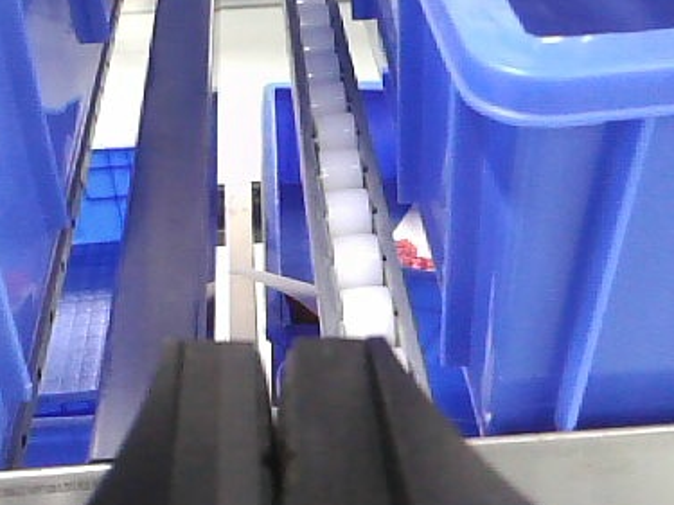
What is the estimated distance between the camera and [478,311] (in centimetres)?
31.1

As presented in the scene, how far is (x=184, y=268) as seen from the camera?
0.375 m

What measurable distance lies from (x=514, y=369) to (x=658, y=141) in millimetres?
96

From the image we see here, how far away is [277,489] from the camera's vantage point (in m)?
0.088

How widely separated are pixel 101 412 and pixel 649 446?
190 mm

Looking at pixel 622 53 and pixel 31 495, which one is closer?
pixel 622 53

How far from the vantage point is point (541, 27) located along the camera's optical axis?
0.579 meters

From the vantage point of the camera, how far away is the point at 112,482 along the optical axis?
0.084 metres

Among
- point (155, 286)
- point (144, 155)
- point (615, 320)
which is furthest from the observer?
point (144, 155)

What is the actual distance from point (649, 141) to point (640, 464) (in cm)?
13.9

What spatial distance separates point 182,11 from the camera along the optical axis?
566 mm

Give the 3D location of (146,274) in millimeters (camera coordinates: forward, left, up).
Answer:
(375, 80, -9)

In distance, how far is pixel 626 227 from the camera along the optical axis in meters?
0.259

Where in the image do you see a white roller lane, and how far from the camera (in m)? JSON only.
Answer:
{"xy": [335, 189], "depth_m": 0.462}

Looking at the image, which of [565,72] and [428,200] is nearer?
[565,72]

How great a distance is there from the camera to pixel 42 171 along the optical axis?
14.39 inches

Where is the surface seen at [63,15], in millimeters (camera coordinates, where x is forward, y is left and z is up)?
(438, 139, 121)

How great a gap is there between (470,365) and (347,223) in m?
0.124
